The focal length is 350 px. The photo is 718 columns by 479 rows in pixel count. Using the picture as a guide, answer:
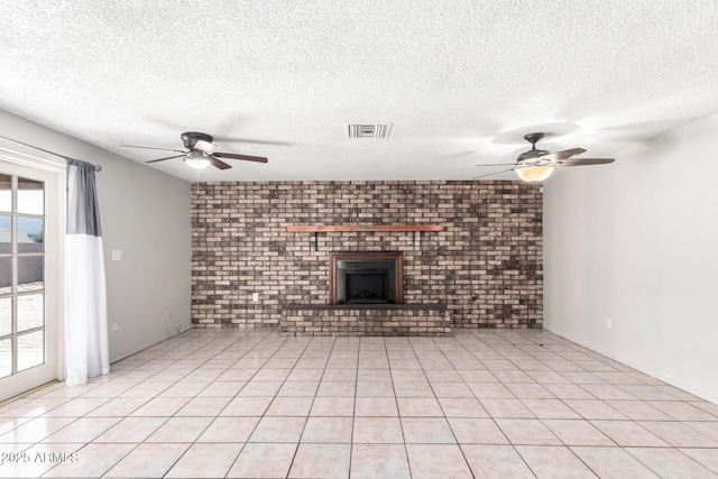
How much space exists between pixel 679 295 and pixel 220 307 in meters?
5.97

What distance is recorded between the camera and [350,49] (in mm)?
1945

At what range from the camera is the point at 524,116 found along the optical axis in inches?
115

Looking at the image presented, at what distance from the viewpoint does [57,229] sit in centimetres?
345

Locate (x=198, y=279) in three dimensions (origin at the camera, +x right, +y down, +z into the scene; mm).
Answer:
(-2714, 681, 5816)

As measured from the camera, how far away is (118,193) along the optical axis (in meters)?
4.15

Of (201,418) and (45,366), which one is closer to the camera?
(201,418)

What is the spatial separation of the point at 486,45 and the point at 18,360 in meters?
4.46

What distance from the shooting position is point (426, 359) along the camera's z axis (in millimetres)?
4082

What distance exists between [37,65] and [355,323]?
4.36 meters

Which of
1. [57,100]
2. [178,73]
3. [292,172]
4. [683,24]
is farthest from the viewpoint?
[292,172]

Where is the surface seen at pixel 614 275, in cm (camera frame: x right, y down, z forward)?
(304, 43, 411)

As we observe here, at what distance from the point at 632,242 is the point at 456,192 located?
2.53m

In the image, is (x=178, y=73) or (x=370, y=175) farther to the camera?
(x=370, y=175)

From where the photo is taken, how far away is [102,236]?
151 inches

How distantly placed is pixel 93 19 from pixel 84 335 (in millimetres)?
2953

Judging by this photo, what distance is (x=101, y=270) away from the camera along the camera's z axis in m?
3.60

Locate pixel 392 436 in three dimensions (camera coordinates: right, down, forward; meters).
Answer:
(0.23, 1.35, 2.36)

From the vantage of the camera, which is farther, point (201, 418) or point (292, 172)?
point (292, 172)

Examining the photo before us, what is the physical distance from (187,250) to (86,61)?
406 centimetres

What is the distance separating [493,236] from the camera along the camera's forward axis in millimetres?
5738

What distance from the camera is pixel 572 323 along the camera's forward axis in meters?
4.89

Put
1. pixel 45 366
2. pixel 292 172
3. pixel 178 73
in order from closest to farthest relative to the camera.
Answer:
pixel 178 73
pixel 45 366
pixel 292 172
